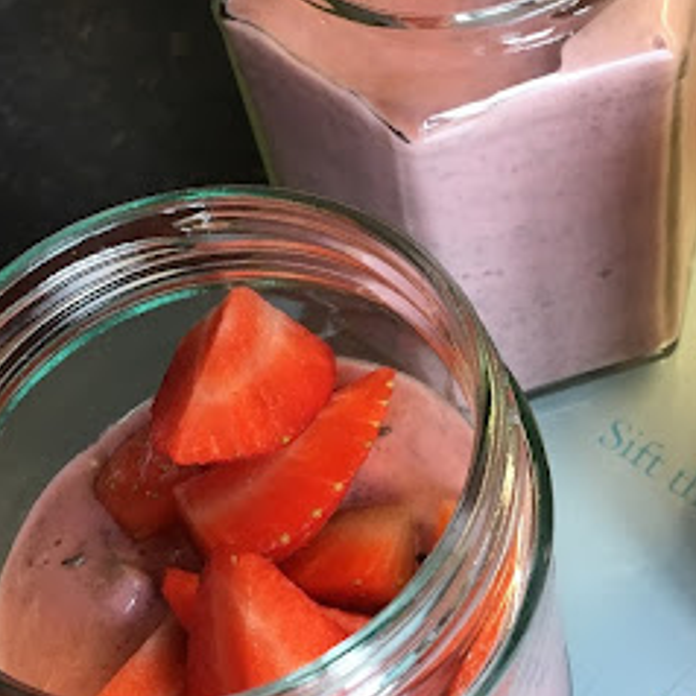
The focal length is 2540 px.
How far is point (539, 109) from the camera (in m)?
0.330
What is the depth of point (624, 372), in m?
0.381
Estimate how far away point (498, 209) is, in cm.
34.3
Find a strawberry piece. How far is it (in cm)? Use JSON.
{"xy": [261, 656], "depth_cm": 28.6}
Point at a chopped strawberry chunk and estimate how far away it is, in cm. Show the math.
Location: (288, 481)
Edge pixels: (200, 545), (393, 381)
Size in pixels = sqrt((393 - 200)^2 + (545 - 381)^2) = 253 px
Actual size: about 3.1 cm
Distance from the camera = focal length * actual size / size in pixels = 2540 * 3.1 / 253 = 31.1 cm
